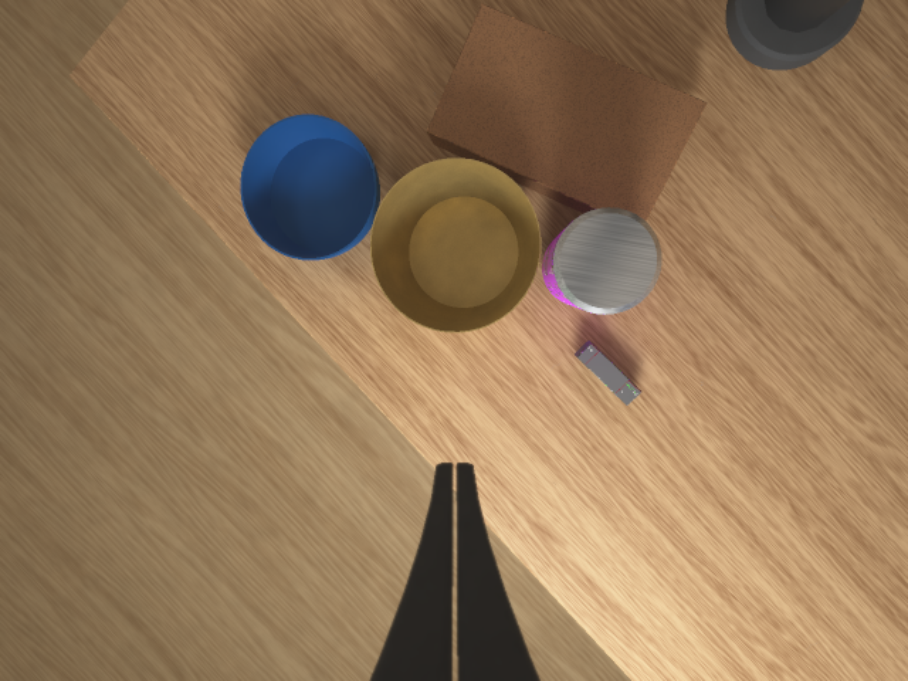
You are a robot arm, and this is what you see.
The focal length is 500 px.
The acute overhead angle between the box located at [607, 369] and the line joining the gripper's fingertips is 44°.
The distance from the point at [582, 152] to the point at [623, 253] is 116 mm.
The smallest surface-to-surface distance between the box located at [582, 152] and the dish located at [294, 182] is 49 mm.
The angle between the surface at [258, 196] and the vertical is 14°.
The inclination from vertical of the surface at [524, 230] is 15°.
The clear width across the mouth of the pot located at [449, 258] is 124 mm.
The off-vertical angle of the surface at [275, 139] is 10°.
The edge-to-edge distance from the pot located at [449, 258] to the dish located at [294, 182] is 15 mm.
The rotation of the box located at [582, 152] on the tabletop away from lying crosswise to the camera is 25°.
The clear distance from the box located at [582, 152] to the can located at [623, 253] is 8 mm.
